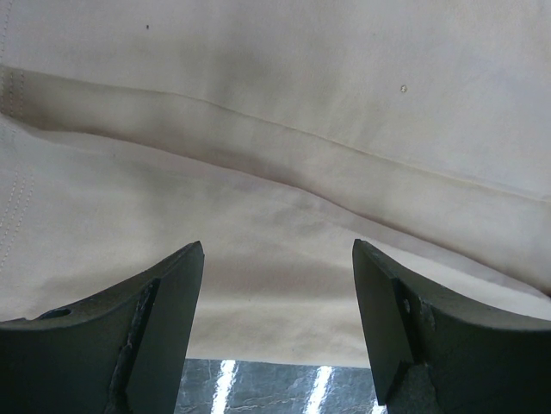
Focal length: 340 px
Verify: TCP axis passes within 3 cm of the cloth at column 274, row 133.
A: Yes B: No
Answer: A
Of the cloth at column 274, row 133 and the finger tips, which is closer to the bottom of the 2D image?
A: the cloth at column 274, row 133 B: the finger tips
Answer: B
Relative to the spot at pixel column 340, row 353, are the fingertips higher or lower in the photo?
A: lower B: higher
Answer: B
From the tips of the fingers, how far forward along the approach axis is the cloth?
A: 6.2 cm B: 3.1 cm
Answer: A
